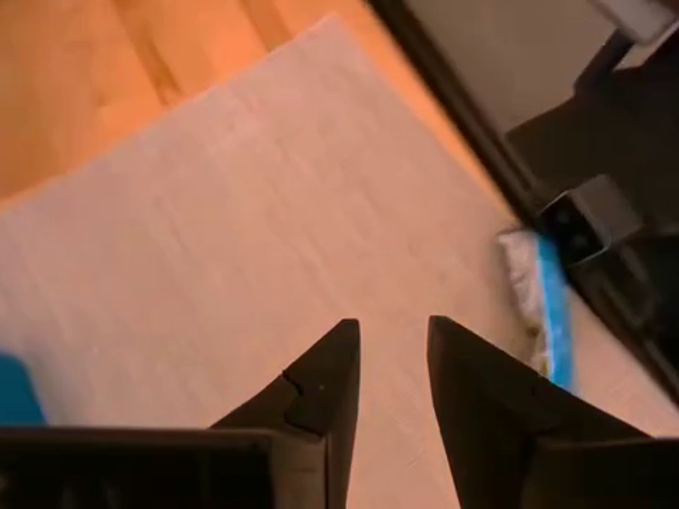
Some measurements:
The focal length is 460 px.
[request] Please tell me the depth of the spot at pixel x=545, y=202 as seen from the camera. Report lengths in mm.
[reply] It's roughly 323 millimetres from the lens.
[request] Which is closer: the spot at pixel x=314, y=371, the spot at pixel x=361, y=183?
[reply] The spot at pixel x=314, y=371 sits closer.
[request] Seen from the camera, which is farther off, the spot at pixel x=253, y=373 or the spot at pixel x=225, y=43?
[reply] I think the spot at pixel x=225, y=43.
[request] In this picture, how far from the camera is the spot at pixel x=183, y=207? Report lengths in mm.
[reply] Approximately 358 millimetres.
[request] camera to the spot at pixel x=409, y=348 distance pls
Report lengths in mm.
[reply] I'd estimate 326 millimetres.
